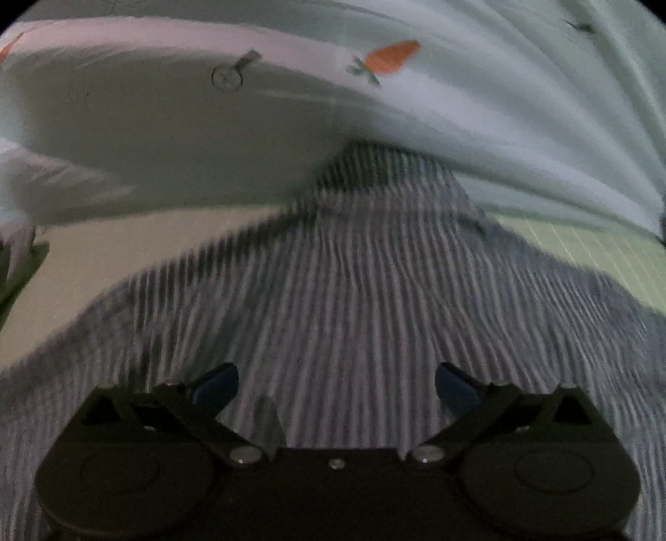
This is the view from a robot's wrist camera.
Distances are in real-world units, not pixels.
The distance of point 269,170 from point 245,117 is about 2.4 in.
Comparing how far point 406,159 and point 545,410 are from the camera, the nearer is point 545,410.
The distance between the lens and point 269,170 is 11.2 in.
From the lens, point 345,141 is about 10.3 in away.
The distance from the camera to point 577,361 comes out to 6.5 in.
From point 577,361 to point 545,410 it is 6.3 in.
